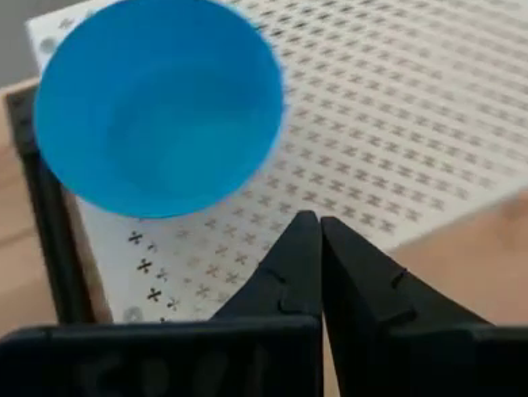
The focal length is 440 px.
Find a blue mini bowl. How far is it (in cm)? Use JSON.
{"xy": [159, 106], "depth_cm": 24.9}
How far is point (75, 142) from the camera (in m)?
0.220
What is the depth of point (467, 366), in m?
0.039
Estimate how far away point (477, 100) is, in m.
0.266
